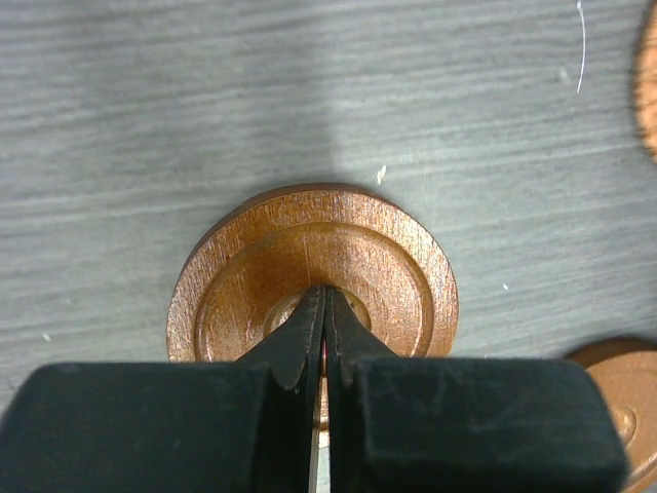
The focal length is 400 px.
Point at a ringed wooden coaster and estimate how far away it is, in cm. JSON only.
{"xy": [295, 238], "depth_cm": 13.6}
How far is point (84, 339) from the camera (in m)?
0.144
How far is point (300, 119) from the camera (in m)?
0.131
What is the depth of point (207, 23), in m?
0.117
